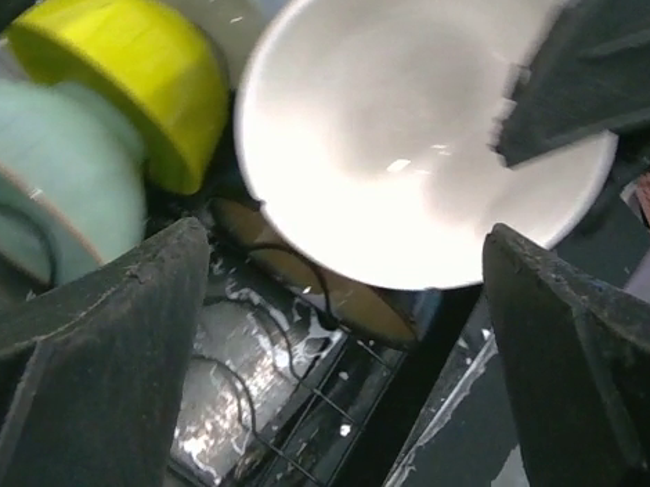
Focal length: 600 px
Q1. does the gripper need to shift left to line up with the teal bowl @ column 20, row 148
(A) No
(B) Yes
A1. B

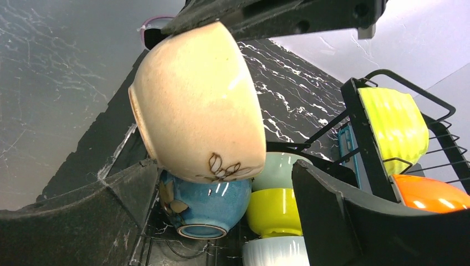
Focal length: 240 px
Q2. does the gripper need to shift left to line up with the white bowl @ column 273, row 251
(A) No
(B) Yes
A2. A

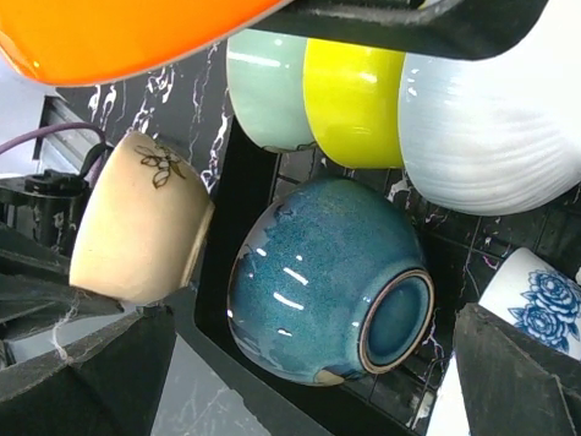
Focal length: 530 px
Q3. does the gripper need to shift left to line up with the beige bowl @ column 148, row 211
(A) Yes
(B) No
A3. A

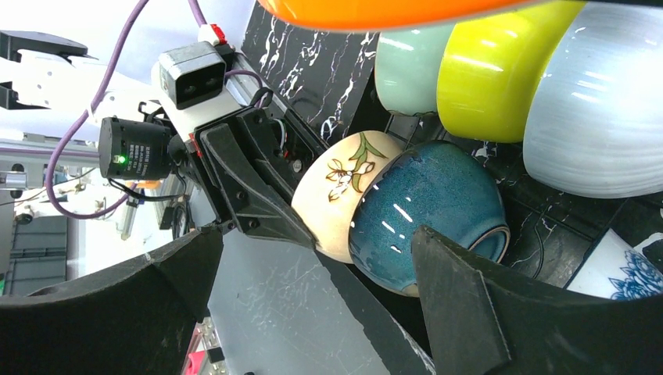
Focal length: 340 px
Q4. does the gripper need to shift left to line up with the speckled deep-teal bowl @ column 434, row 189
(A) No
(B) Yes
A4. A

